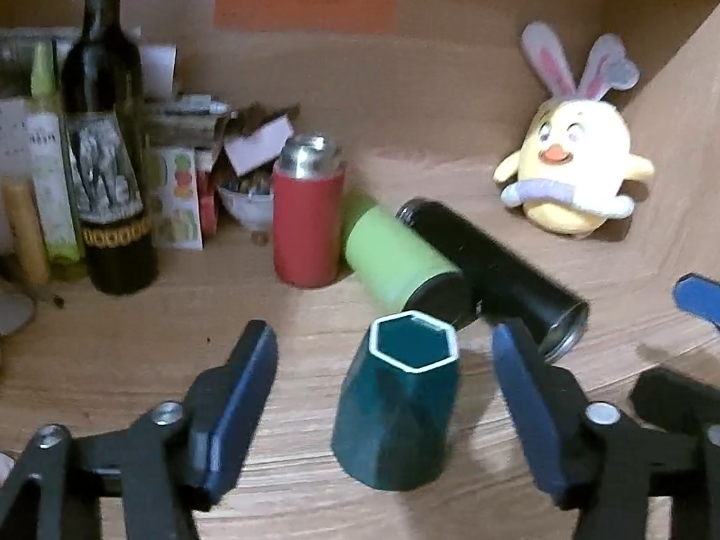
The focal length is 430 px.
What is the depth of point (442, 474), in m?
0.227
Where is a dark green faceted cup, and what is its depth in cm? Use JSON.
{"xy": [396, 419], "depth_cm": 19.4}
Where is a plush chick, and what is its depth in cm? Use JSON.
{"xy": [573, 164], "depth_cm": 48.3}
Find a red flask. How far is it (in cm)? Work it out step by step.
Location: (309, 221)
Endpoints: (308, 133), (308, 288)
Size in pixels = 288 - 133 = 155 px
Actual size ≈ 13.7 cm
Distance = focal length × actual size / size in pixels = 430 × 13.7 / 155 = 38.0 cm
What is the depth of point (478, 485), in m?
0.220
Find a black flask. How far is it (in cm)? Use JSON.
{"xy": [498, 269], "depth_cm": 34.1}
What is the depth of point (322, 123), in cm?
51.9
